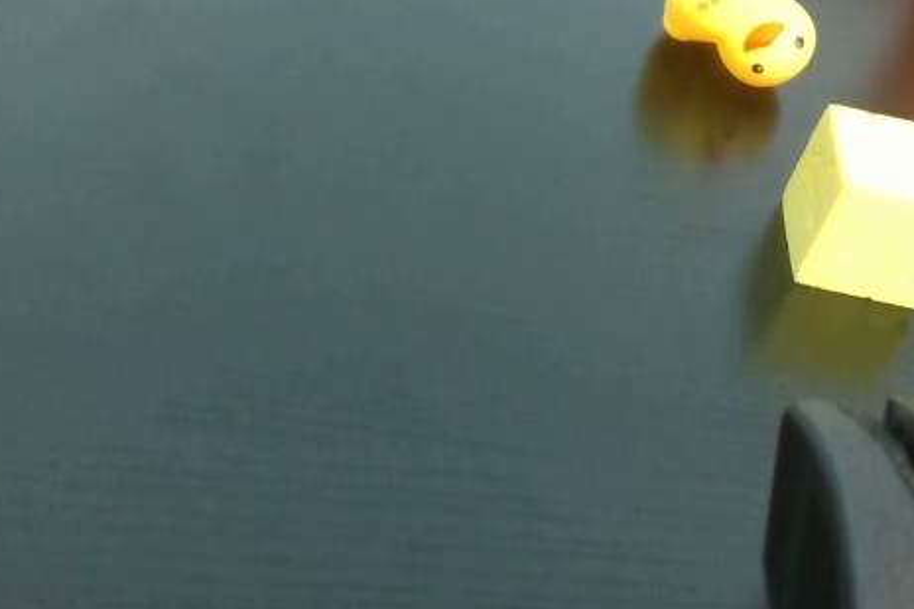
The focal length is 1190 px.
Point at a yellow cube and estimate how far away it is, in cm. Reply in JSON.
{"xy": [881, 203], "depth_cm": 31.3}
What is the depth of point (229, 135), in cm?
34.3
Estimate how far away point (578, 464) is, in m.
0.274
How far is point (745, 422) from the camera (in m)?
0.292
